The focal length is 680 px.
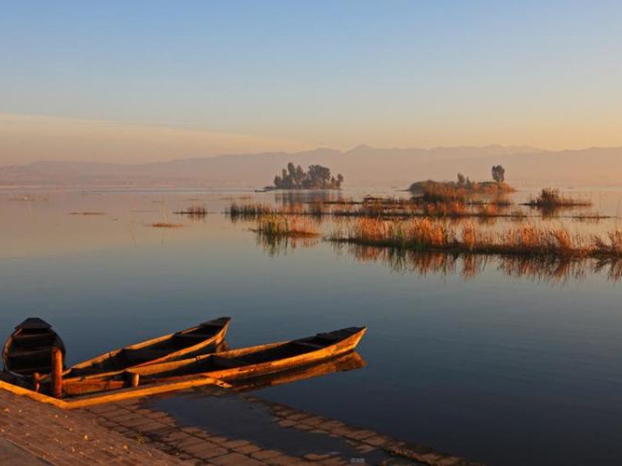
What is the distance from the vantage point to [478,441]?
11.7 meters

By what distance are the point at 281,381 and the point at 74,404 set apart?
15.7 ft

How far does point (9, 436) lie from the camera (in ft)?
28.8

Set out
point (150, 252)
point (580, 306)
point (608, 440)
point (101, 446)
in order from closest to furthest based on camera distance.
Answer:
1. point (101, 446)
2. point (608, 440)
3. point (580, 306)
4. point (150, 252)

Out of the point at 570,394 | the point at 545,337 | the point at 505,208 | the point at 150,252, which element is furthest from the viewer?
the point at 505,208

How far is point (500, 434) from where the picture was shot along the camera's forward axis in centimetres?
1202

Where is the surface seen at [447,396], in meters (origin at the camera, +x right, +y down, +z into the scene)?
(2.85, 3.43, 14.18)

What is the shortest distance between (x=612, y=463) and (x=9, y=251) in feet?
118

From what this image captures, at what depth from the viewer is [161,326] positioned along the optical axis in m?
20.4

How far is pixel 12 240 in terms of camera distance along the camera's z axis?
44.3 metres

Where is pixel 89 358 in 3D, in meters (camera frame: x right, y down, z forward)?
(-5.57, 3.16, 17.01)

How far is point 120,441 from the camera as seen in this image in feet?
31.5

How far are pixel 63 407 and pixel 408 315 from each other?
43.6ft

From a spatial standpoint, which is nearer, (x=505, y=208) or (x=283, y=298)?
(x=283, y=298)

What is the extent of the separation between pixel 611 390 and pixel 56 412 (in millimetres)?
11143

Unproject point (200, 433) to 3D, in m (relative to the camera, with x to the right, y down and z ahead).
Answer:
(-1.72, 3.13, 10.54)

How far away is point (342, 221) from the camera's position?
59948mm

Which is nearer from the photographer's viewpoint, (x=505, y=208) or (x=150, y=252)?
(x=150, y=252)

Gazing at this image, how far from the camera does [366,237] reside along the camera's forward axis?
139 feet

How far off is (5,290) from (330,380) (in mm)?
16691

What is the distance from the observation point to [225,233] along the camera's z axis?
51.3 metres

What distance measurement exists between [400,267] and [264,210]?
36759 millimetres

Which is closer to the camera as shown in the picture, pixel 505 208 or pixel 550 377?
pixel 550 377
